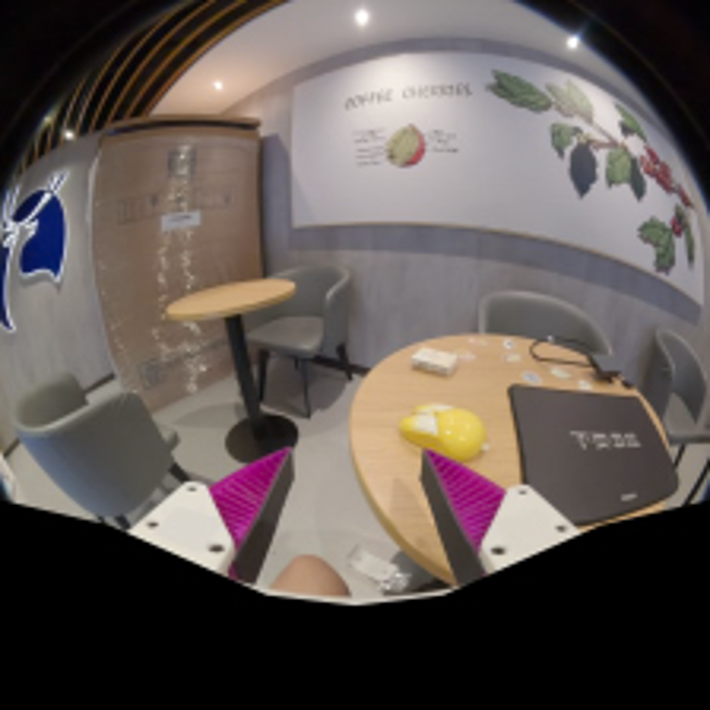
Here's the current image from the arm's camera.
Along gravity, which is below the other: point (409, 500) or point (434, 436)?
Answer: point (409, 500)
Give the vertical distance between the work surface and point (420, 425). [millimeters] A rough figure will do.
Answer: 24
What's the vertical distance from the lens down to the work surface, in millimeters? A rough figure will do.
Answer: 213
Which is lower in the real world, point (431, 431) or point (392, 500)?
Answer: point (392, 500)
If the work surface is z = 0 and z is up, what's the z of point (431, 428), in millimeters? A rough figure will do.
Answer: 25
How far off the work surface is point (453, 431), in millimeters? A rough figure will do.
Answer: 29
